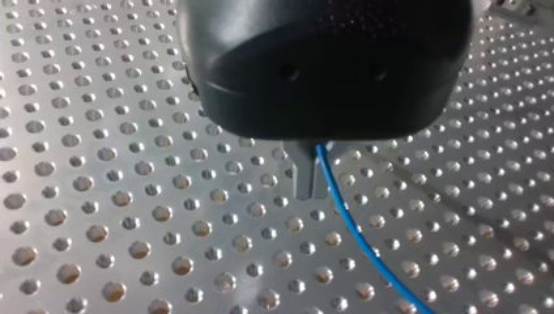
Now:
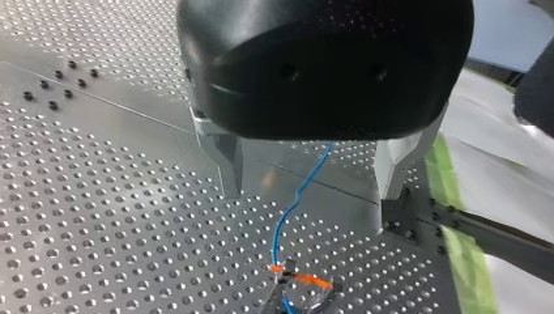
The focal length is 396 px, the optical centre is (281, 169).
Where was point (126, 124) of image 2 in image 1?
out of view
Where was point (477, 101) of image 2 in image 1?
out of view
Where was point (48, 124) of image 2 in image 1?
out of view
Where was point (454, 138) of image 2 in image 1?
out of view
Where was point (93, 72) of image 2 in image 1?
out of view
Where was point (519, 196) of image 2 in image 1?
out of view
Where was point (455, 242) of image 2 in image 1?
out of view
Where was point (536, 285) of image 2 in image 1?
out of view
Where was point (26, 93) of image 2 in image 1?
out of view
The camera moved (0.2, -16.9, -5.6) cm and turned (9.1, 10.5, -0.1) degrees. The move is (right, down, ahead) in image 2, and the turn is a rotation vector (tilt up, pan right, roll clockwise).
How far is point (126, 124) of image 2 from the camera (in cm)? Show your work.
Match in image 1: out of view, so can't triangulate
Depth by eye ≈ 48.4 cm
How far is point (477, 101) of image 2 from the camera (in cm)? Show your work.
Match in image 1: out of view, so can't triangulate
Depth by eye ≈ 94.8 cm
